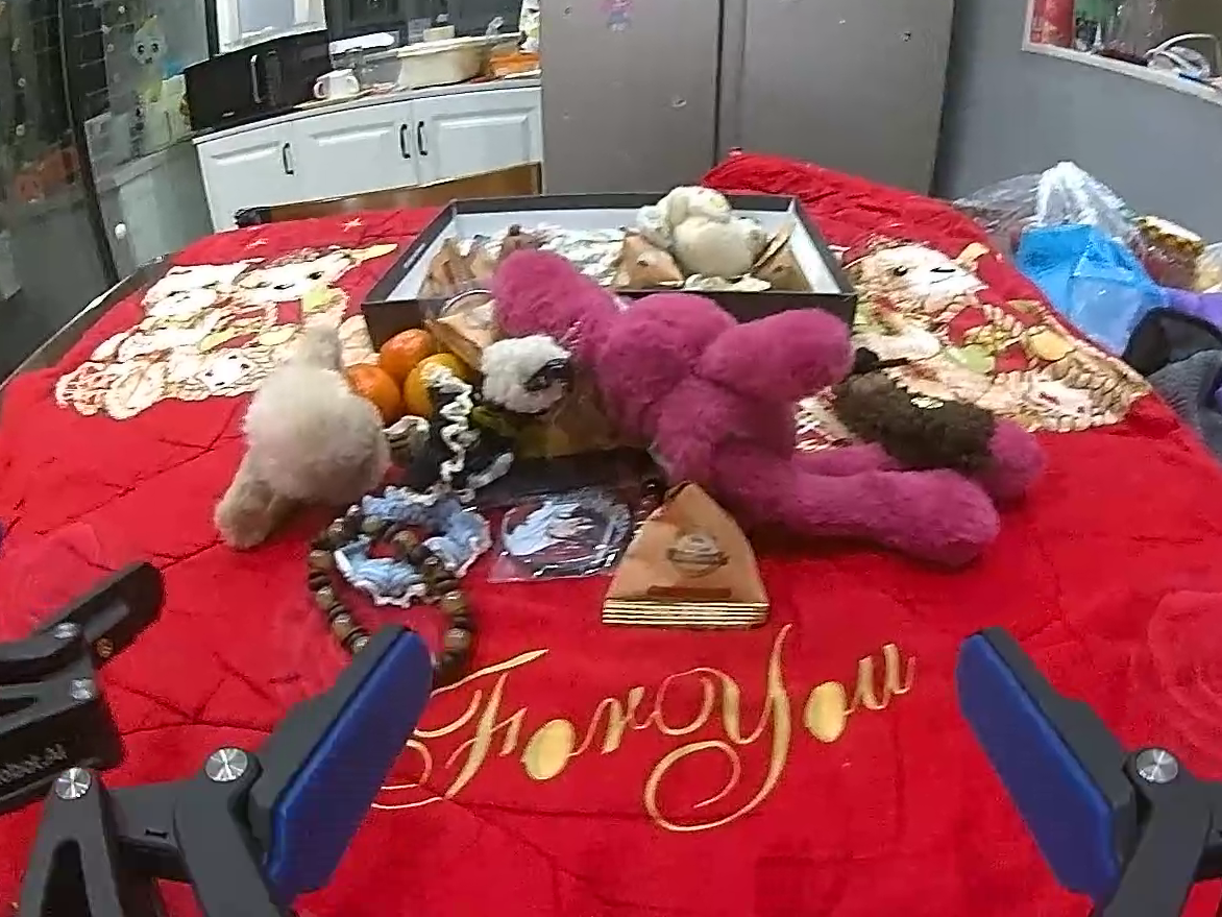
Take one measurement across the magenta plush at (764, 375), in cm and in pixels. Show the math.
True size ≈ 7.3 cm
Edge pixels: (701, 483), (805, 308)
Size in pixels = √((805 − 701)² + (483 − 308)²) = 204 px
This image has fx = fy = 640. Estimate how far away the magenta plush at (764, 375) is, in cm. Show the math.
Distance = focal length × true size ÷ size in pixels = 640 × 7.3 ÷ 204 = 22.9 cm
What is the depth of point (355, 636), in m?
0.205
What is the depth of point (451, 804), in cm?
16.4
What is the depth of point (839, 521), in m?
0.246
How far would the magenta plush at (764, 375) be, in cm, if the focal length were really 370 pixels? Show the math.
Distance = focal length × true size ÷ size in pixels = 370 × 7.3 ÷ 204 = 13.2 cm
